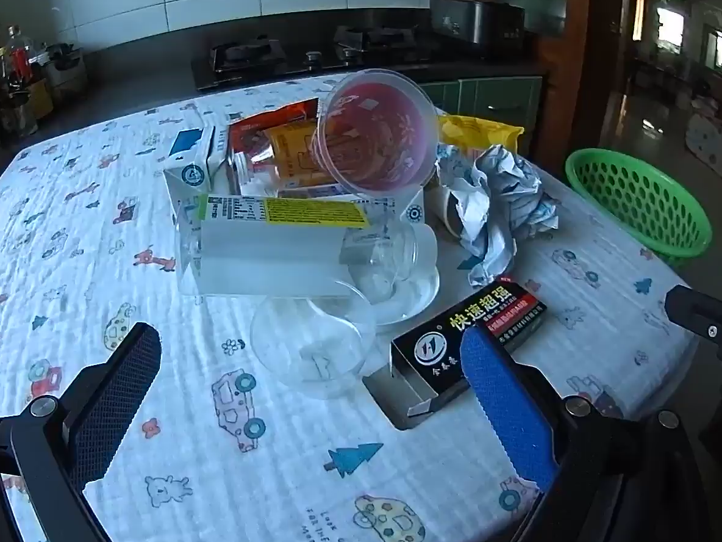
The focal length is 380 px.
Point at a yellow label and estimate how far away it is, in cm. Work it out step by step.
Location: (282, 210)
Opposite edges: (266, 210), (365, 215)
Apparent size = √((365 − 266)² + (215 − 210)²) = 99 px
True size ≈ 6.0 cm
Distance from the camera = focal length × true size ÷ apparent size = 380 × 6.0 ÷ 99 = 23.0 cm
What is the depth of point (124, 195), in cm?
40.9
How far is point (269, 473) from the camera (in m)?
0.16
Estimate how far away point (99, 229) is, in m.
0.36
